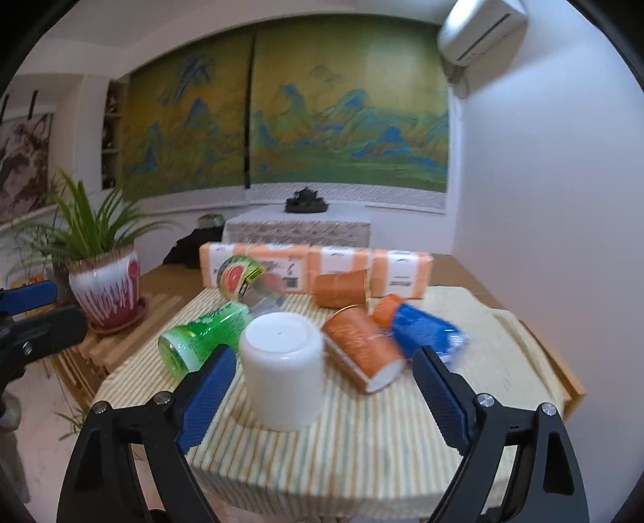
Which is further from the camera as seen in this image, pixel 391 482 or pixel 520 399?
pixel 520 399

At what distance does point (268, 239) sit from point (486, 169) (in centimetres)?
132.3

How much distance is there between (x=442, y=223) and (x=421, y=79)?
3.766 ft

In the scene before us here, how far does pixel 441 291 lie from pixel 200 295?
0.49 m

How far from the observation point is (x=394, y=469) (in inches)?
6.36

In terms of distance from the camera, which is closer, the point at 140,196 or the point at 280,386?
the point at 280,386

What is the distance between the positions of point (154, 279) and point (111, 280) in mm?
1213

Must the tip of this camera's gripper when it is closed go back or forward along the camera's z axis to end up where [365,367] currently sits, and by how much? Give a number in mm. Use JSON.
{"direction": "forward", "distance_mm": 104}

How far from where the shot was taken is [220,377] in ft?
0.30

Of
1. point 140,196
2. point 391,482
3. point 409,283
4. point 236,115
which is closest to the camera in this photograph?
point 391,482

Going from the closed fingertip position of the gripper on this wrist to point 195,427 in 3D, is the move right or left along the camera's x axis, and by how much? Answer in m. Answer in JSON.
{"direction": "left", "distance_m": 0.044}

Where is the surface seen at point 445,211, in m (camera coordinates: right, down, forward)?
(0.928, -0.508, 1.665)

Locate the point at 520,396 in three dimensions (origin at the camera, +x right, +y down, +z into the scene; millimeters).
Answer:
(245, 146, 208)

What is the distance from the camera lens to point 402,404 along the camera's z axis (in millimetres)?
233

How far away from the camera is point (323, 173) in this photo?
1674 mm

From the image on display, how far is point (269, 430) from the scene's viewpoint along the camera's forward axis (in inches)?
7.94

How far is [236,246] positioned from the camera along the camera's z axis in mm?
456

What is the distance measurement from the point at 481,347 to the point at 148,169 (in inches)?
101.91

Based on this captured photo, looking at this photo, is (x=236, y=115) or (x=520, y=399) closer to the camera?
(x=520, y=399)

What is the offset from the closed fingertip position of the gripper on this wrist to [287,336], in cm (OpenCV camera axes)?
(-3.0, 1.0, 6.4)

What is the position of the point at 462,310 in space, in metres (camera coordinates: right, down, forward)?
(0.259, 0.060, 0.408)

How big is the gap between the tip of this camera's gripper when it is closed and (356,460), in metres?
0.13

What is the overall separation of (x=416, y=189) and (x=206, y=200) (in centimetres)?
164.8

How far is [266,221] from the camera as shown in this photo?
114.6 cm

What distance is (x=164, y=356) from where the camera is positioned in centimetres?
23.6

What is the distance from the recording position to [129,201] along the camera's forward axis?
1.85 meters

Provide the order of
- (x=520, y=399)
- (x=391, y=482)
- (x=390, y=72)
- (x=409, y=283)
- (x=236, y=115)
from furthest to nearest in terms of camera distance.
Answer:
(x=236, y=115) > (x=390, y=72) > (x=409, y=283) > (x=520, y=399) > (x=391, y=482)
